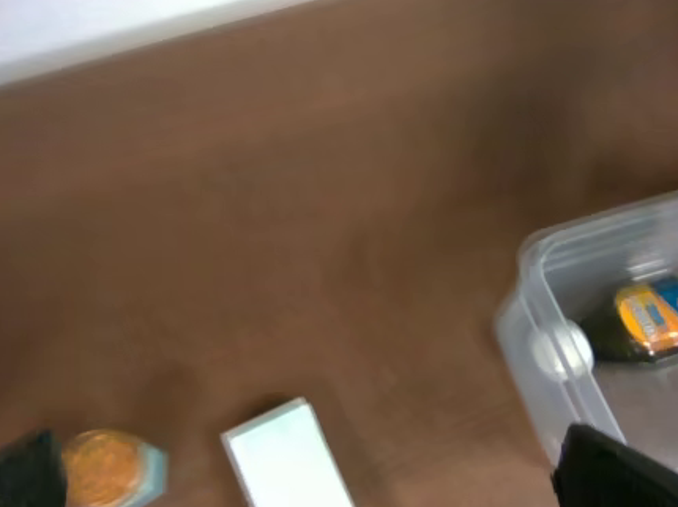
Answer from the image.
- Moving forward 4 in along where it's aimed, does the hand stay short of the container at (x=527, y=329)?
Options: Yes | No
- Yes
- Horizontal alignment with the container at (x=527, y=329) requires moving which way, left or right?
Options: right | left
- right
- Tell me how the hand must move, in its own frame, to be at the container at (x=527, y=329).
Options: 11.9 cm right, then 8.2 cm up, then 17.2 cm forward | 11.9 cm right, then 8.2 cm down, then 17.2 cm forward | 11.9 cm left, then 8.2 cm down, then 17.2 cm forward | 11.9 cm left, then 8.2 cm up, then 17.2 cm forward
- 11.9 cm right, then 8.2 cm down, then 17.2 cm forward
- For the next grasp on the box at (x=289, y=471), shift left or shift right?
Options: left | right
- left
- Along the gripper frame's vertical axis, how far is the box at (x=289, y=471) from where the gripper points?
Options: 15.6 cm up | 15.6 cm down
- 15.6 cm down
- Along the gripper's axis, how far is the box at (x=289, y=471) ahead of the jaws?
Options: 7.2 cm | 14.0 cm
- 14.0 cm
